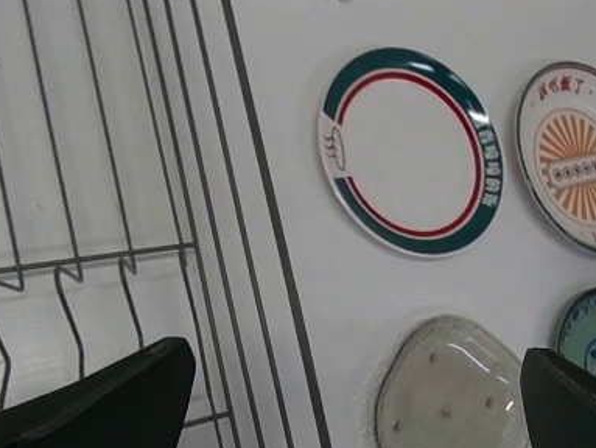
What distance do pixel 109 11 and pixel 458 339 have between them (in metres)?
0.35

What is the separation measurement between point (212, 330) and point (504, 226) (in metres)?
0.28

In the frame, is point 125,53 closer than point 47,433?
No

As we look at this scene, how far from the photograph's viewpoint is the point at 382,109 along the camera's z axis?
0.51m

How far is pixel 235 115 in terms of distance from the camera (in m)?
0.46

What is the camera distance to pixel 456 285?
49.7cm

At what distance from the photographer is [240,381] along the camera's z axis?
40.9cm

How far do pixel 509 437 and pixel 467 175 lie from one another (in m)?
0.23

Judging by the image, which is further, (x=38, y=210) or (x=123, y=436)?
(x=38, y=210)

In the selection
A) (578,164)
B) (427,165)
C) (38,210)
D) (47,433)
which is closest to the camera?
(47,433)

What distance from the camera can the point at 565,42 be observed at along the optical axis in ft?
2.07

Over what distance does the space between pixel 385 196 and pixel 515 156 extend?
158 mm

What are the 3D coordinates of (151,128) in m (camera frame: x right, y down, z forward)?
(-0.096, -0.063, 0.435)

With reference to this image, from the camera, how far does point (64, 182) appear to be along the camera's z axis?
15.83 inches

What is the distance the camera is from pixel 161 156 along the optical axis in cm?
43.1

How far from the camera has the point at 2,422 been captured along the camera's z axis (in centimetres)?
9.6

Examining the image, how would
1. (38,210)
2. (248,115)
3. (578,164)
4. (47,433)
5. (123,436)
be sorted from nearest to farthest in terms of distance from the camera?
(47,433), (123,436), (38,210), (248,115), (578,164)

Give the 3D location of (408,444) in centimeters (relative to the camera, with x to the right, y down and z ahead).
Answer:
(8.3, 16.6, 44.1)

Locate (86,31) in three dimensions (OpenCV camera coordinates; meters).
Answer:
(-0.136, -0.124, 0.433)

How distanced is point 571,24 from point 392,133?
0.945 feet

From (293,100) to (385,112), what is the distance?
0.267 ft

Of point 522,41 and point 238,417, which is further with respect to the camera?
point 522,41

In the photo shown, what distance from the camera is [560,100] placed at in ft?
1.99
